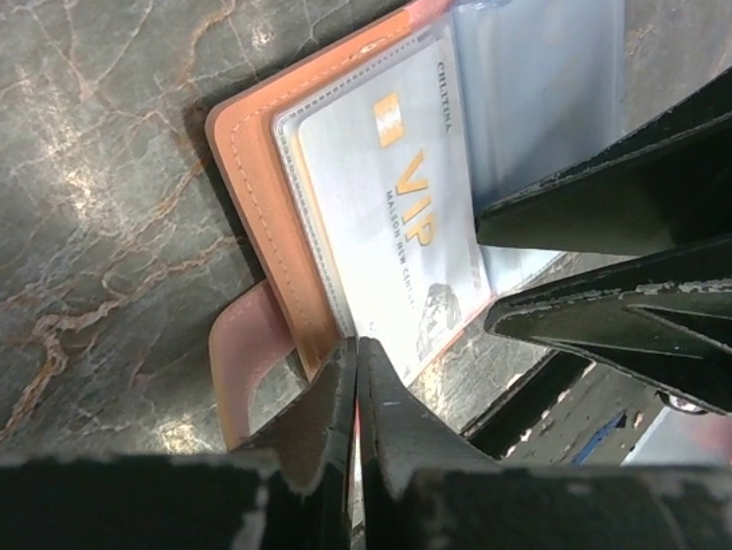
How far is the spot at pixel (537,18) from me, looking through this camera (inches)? 6.5 in
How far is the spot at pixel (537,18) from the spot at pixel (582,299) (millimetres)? 81 mm
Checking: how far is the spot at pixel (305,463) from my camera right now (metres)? 0.074 m
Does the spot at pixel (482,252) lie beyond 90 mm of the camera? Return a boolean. true
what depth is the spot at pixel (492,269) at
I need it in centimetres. 18.8 cm
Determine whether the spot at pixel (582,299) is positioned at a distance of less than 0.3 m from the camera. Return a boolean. true
